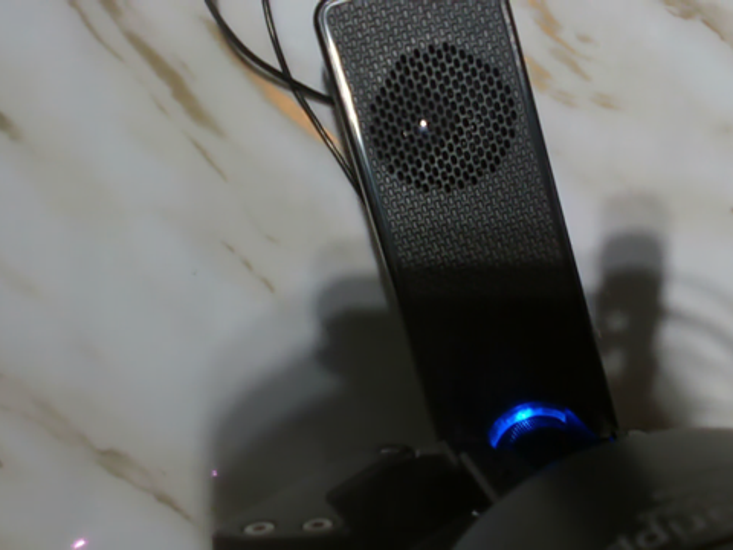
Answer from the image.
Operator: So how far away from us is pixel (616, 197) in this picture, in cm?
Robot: 26.9
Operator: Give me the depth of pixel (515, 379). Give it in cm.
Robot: 22.8
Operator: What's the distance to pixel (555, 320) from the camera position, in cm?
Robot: 22.5
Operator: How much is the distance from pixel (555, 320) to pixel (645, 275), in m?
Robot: 0.070
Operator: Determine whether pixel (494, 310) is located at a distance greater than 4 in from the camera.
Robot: yep
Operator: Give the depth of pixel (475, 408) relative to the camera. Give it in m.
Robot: 0.229
